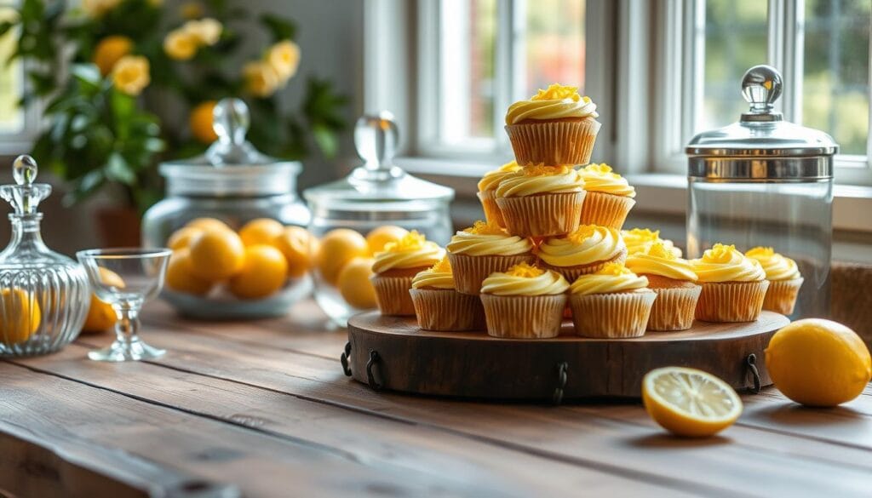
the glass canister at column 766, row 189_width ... 13.5 centimetres
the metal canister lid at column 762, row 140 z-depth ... 150.0 centimetres
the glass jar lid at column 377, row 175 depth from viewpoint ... 174.1 centimetres
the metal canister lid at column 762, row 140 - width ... 12.6 centimetres
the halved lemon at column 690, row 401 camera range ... 130.5 centimetres
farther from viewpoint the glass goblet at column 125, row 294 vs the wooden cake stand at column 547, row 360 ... The glass goblet
